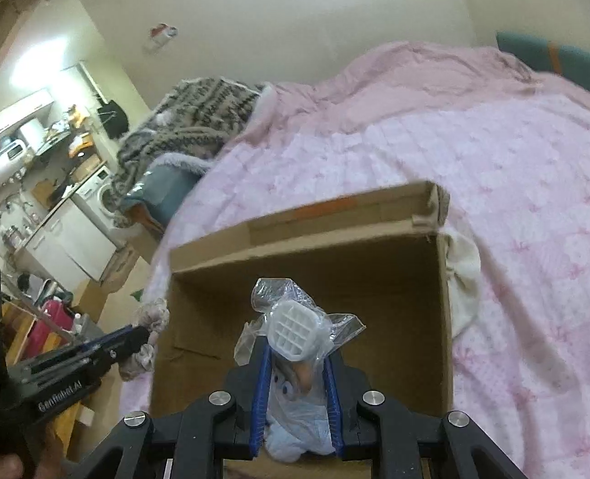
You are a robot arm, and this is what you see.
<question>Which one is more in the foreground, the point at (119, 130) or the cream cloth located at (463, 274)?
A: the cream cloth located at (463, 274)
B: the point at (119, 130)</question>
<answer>A: the cream cloth located at (463, 274)</answer>
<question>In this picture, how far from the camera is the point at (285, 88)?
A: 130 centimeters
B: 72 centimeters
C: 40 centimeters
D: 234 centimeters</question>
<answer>A: 130 centimeters</answer>
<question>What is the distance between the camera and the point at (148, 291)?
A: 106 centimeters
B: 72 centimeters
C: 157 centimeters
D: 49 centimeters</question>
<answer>D: 49 centimeters</answer>
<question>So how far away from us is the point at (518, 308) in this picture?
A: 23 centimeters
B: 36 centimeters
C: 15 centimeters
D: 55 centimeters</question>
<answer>A: 23 centimeters</answer>
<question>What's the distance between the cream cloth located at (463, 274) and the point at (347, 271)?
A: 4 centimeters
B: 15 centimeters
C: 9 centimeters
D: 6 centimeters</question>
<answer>B: 15 centimeters</answer>
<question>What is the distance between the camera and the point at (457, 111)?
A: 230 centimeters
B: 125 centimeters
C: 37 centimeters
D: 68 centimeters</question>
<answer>D: 68 centimeters</answer>
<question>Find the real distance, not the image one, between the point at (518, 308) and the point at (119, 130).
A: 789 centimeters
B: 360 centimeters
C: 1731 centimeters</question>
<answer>B: 360 centimeters</answer>
